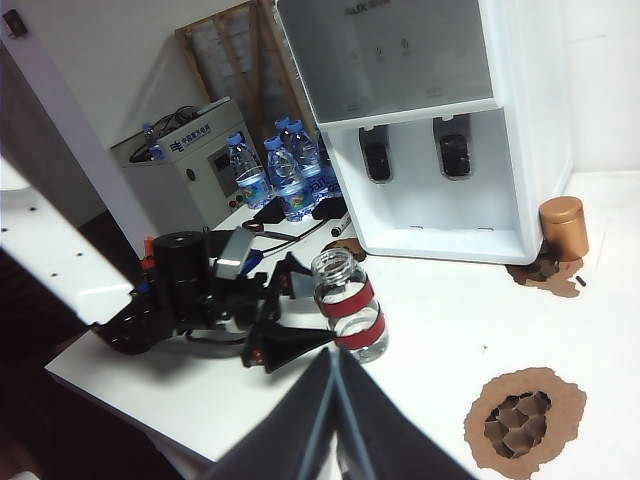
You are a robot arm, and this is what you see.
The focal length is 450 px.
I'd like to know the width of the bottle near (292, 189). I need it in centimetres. About 5.8 cm, judging by the image.
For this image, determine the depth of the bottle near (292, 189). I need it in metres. Somewhere near 0.864 m.
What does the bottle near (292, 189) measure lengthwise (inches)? It's 6.3 in long.
